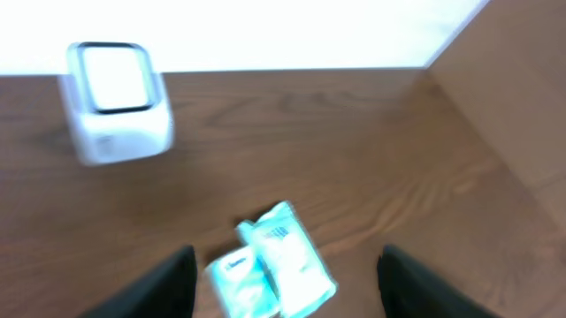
Q1. What is the remaining forward travel for the fingers to reach the wipes pack at pixel (278,238)?
A) 81 cm
B) 18 cm
C) 39 cm
A1. B

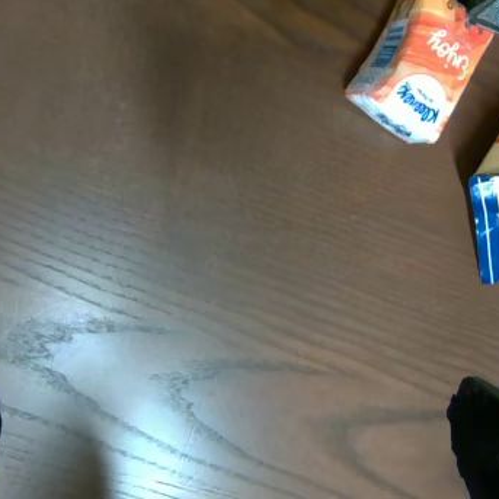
Q2. What is the remaining forward travel for the fingers to reach the packet at pixel (409,83)?
A) 18 cm
B) 11 cm
C) 55 cm
D) 32 cm
A2. A

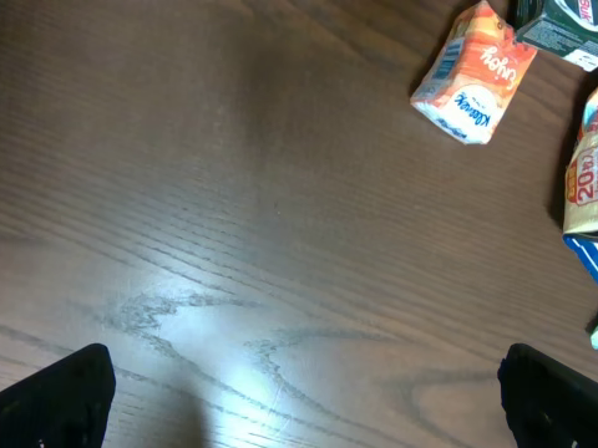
Q3. What is the remaining forward travel for the fingers to reach the packet at pixel (465,92)?
A) 18 cm
B) 11 cm
A3. A

